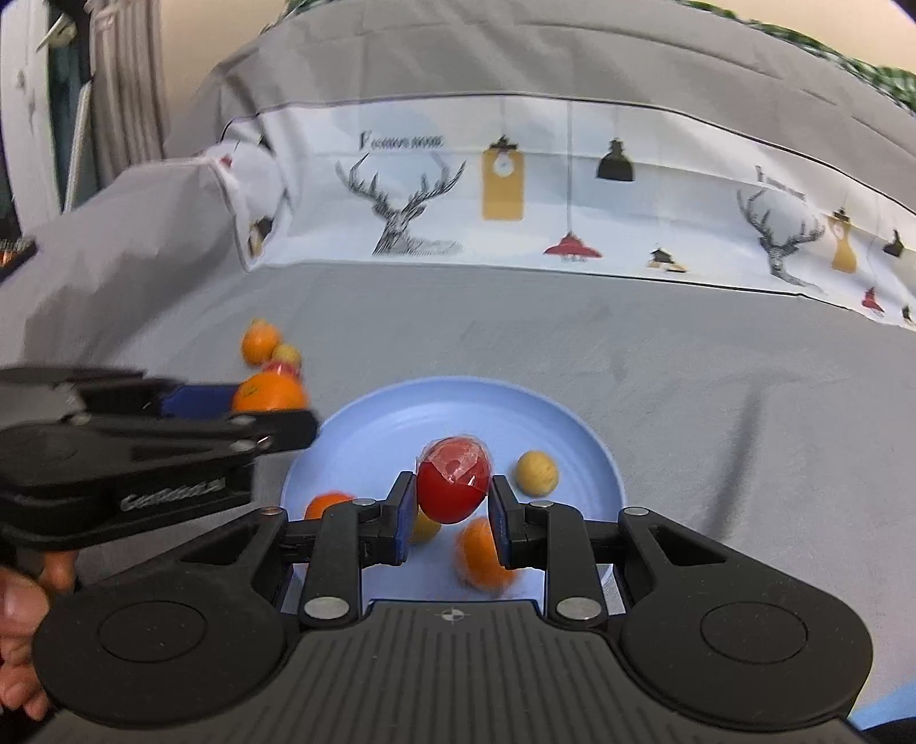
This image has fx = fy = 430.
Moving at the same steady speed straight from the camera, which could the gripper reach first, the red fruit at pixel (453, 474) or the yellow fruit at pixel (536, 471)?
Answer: the red fruit
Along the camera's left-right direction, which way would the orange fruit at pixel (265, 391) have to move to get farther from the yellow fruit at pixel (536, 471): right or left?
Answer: left
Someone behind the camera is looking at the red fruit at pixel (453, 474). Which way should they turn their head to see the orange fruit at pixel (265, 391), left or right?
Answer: left
